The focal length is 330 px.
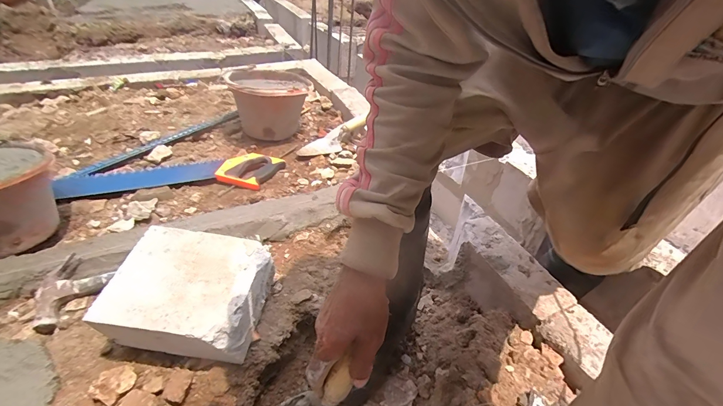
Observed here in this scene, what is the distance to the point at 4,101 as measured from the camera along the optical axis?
3.988 ft

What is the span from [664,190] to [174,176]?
3.308 ft

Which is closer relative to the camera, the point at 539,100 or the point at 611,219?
the point at 539,100

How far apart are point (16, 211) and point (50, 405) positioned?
1.321ft

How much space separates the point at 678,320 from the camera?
0.219 metres

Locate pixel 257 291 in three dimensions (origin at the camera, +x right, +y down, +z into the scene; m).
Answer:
(-0.164, 0.140, 0.521)

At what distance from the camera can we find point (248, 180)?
0.851 metres

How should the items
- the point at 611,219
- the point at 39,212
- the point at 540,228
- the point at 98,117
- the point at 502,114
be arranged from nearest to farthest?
the point at 502,114
the point at 611,219
the point at 39,212
the point at 540,228
the point at 98,117

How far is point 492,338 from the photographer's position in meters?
0.563

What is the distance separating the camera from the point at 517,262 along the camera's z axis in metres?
0.661

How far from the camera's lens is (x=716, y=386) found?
19.4cm

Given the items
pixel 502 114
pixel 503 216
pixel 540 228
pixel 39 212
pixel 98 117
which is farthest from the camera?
pixel 98 117

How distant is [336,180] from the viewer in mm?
897

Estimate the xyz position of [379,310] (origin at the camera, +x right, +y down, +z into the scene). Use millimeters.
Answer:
(18, 110, 337)

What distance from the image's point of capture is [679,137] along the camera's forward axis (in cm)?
44.8

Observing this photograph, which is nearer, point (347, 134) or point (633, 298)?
point (633, 298)

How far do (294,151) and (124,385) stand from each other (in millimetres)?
673

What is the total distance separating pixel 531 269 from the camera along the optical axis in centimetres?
64.7

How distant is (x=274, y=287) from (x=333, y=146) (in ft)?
1.737

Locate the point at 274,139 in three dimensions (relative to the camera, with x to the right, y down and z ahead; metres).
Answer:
(-0.267, -0.195, 1.014)

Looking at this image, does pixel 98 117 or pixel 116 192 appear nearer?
pixel 116 192

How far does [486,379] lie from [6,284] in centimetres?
82.9

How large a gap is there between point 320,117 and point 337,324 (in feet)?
3.282
